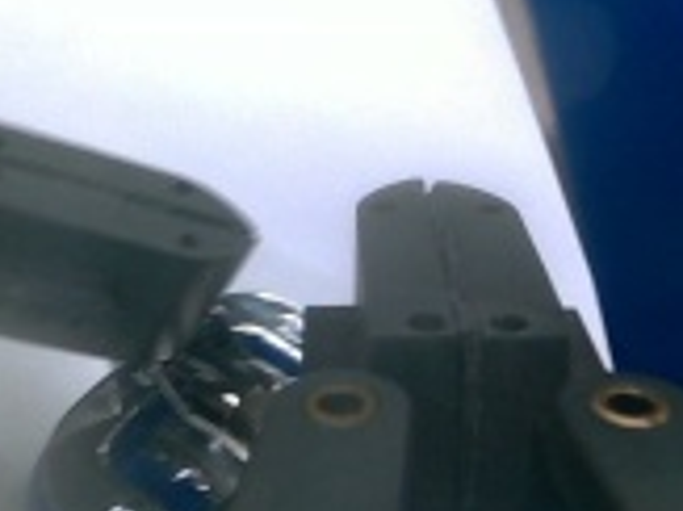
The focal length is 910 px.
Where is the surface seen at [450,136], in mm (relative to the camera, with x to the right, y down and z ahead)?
(27, -29, 221)

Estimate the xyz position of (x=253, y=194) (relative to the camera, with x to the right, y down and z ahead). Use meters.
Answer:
(-0.020, -0.014, 0.204)

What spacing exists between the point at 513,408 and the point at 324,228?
125mm

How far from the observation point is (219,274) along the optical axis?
0.127 metres

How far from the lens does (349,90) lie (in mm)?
232

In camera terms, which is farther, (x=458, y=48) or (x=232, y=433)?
(x=458, y=48)

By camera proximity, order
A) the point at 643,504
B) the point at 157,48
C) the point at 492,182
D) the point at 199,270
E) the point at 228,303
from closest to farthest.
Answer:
the point at 643,504, the point at 199,270, the point at 228,303, the point at 492,182, the point at 157,48

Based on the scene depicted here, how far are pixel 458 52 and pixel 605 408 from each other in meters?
0.189

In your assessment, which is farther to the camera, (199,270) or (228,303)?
(228,303)

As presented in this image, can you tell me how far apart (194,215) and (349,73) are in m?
0.120

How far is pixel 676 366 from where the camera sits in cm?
7.8

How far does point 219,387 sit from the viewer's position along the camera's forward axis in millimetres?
142

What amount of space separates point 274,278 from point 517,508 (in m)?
0.114

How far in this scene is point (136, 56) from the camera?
237 mm

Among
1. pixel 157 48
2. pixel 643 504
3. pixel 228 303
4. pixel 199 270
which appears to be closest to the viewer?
pixel 643 504

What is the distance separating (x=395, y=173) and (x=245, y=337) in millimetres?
74

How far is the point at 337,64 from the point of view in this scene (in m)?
0.240

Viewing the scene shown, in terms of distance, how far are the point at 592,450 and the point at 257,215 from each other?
0.141 m

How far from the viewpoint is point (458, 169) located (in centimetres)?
21.3

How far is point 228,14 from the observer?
0.253 meters

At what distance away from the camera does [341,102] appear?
229mm

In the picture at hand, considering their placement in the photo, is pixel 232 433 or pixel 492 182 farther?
pixel 492 182

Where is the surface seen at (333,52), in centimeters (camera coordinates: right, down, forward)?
(-0.2, -5.5, 24.4)
